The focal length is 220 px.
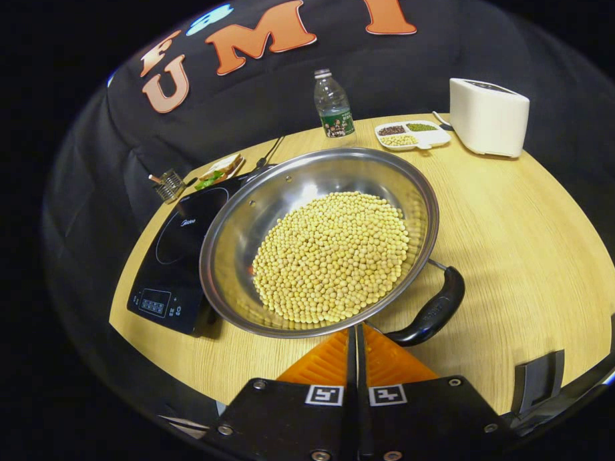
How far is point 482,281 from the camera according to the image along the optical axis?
0.152 m

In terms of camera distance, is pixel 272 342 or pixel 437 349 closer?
pixel 437 349

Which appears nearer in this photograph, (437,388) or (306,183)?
(437,388)

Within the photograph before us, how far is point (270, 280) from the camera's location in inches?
9.00

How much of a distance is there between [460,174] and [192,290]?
1.410 feet

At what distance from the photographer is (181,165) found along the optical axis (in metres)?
0.862

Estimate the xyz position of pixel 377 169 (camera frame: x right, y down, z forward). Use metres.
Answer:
(0.079, -0.082, 0.231)

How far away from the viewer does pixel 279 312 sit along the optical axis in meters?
0.194

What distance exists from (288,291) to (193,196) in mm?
379

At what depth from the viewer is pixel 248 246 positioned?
0.879 ft

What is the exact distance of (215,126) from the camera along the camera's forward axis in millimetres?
683

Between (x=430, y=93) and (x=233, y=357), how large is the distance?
33.35 inches

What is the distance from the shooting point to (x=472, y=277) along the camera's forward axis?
160mm

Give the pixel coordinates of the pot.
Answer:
(318,241)

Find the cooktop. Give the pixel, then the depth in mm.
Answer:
(175,261), 287 mm

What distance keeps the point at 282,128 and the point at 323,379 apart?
76.6 cm

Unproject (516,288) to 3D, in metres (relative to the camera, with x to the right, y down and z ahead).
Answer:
(0.202, 0.066, 0.127)

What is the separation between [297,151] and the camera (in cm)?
53.5
